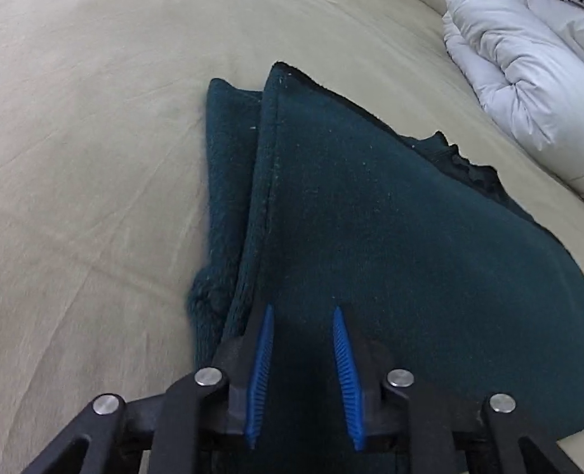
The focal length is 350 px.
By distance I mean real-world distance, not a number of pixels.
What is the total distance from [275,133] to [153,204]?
0.246 feet

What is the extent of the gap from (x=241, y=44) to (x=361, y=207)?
18.0 centimetres

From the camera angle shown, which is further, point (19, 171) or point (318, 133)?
point (318, 133)

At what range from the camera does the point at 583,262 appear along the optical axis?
413mm

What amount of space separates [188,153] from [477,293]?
0.186 metres

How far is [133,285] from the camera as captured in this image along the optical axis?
117 mm

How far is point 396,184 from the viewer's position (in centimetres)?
20.3

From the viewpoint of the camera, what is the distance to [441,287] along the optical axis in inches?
6.95

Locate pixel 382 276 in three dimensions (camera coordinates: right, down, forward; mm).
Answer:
(44, 19, 161)

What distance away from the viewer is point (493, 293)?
7.72 inches

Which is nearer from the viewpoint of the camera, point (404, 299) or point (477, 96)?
point (404, 299)

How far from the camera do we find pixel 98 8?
0.649 feet

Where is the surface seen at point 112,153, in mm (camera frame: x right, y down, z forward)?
(-84, -38, 141)

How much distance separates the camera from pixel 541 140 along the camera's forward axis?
483 millimetres

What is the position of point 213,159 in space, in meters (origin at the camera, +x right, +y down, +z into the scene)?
(-0.038, -0.037, 0.160)

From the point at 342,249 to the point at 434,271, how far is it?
62mm

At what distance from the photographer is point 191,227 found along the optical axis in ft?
0.467

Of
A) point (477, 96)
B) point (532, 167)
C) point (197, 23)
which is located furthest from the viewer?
point (477, 96)

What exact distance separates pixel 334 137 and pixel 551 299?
0.235 m

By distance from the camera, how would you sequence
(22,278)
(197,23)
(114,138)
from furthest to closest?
1. (197,23)
2. (114,138)
3. (22,278)

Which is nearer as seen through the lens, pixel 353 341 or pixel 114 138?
pixel 353 341

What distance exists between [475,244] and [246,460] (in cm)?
20.1

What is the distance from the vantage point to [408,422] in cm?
6.2
